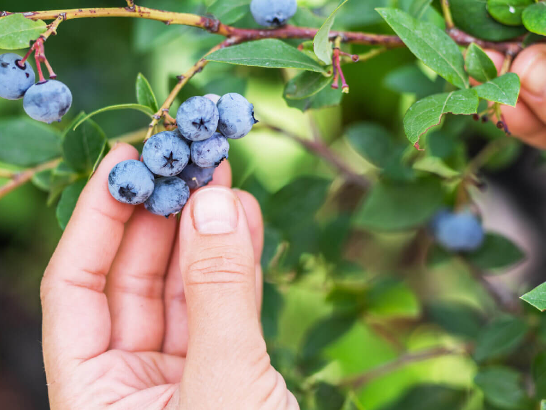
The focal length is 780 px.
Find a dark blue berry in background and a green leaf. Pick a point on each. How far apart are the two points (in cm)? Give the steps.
Dark blue berry in background: at (273, 6), depth ≈ 24.3 cm
Green leaf: at (266, 55), depth ≈ 22.0 cm
Difference across the image ≈ 1.9 cm
Depth difference = 24.3 - 22.0 = 2.3 cm
Total distance = √(difference across the image² + depth difference²) = √(1.9² + 2.3²) = 3.0 cm
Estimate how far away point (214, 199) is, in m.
0.232
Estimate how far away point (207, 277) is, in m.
0.231
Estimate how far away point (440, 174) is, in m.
0.330
